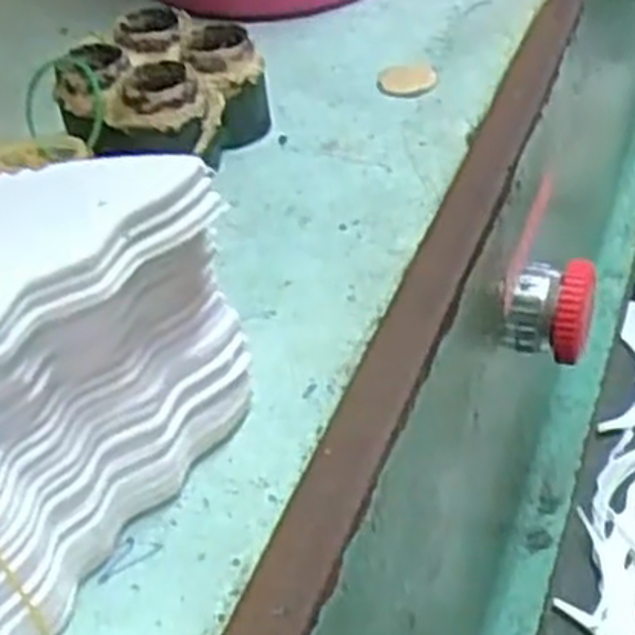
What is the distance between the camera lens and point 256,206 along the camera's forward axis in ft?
1.099

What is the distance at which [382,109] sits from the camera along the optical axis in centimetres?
37.2

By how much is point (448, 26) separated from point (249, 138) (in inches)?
4.19

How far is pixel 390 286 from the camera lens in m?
0.296

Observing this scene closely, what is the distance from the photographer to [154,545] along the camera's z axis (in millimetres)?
233

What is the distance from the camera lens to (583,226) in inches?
31.35

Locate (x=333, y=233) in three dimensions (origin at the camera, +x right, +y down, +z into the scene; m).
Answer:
(0.005, -0.025, 0.319)

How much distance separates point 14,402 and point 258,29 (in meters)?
0.267

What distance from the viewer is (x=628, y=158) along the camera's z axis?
0.710 m

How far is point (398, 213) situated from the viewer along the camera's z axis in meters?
0.323

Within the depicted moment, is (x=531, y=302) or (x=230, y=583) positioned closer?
(x=230, y=583)

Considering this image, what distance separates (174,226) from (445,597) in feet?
0.900

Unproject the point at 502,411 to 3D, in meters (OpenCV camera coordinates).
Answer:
(0.088, 0.045, 0.502)

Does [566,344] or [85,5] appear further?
[85,5]

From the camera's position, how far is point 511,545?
0.458 meters

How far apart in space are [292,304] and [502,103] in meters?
0.121

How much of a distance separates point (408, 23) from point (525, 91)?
0.254 ft

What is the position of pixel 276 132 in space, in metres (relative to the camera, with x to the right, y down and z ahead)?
(-0.014, -0.063, 0.367)

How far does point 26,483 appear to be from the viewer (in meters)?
0.205

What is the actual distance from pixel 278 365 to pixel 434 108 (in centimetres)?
13.8

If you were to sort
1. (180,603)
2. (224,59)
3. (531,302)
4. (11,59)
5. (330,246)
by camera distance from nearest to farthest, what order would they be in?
(180,603) → (330,246) → (224,59) → (531,302) → (11,59)

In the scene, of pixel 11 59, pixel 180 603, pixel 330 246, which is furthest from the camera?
pixel 11 59

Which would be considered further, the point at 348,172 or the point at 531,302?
the point at 531,302
